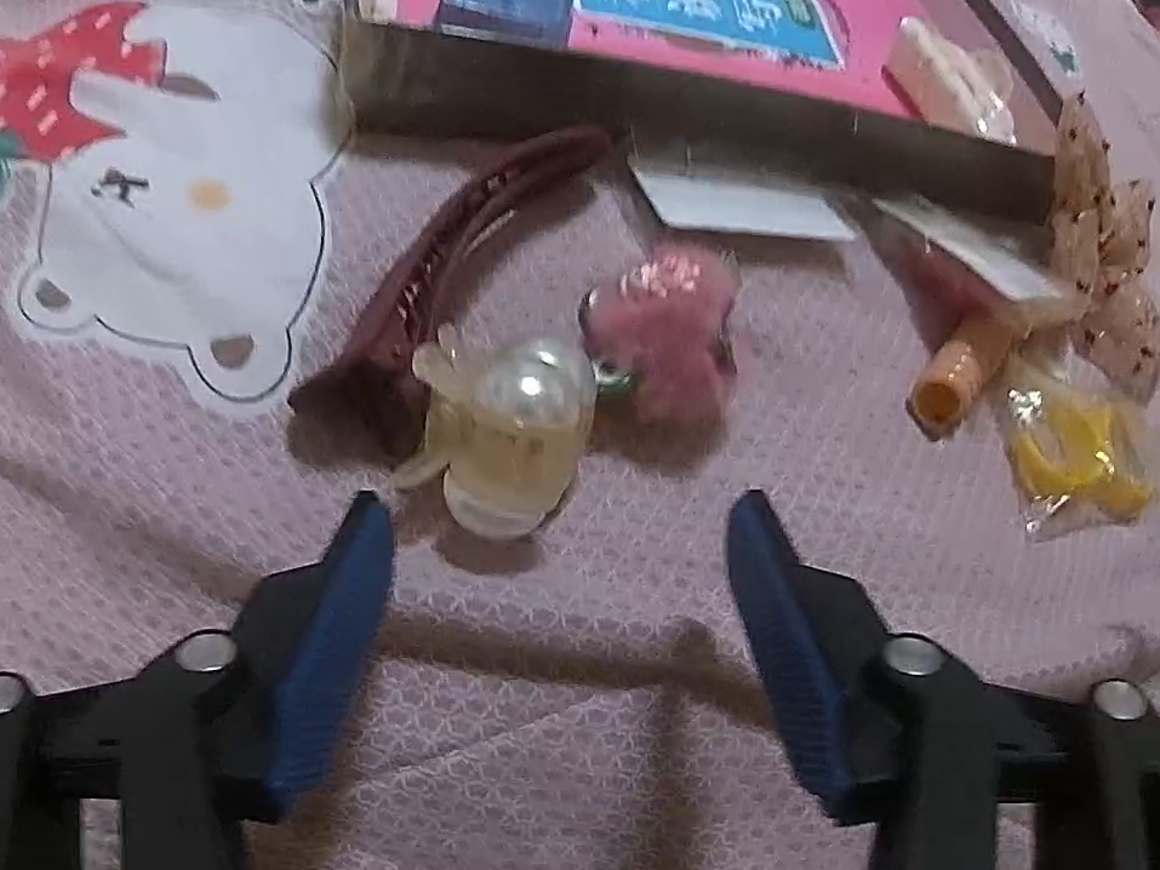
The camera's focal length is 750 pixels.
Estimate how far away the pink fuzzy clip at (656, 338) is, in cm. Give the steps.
Actual size ~ 3.9 cm
Edge pixels: (656, 426), (658, 249)
Size in the image = sqrt((658 - 656)**2 + (426 - 249)**2) = 177 px
Distance from the camera = focal length * actual size / size in the image = 750 * 3.9 / 177 = 16.5 cm
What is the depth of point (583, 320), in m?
0.18
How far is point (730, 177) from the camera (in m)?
0.22
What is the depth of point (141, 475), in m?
0.13
